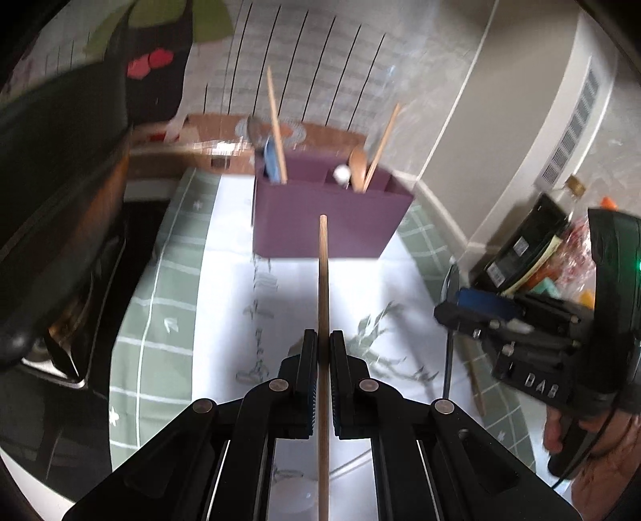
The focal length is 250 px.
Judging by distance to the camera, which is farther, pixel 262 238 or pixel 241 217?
pixel 241 217

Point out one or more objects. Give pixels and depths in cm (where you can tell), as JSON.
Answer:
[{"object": "clear plastic spoon", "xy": [293, 485]}, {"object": "purple utensil caddy", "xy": [289, 225], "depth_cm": 26.4}, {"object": "wooden chopstick", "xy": [323, 273]}]

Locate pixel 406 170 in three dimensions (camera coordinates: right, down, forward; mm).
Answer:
(177, -207, 462)

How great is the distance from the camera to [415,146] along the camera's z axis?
0.420 meters

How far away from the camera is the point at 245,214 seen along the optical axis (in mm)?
339

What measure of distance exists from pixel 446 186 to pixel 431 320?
0.264 meters

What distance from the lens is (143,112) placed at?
0.855 feet

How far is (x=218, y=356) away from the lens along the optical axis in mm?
204

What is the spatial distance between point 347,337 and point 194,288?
17.3cm

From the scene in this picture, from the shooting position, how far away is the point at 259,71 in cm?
27.0

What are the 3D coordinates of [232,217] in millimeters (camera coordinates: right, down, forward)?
(-126, -75, 327)

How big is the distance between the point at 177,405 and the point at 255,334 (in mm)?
105

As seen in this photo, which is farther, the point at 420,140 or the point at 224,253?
the point at 420,140

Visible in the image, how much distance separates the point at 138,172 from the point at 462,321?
1.673ft

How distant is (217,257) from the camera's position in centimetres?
27.4

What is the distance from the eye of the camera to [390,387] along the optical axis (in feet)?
0.257

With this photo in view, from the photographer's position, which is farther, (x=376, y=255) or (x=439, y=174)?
(x=439, y=174)

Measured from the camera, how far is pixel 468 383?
24.2cm
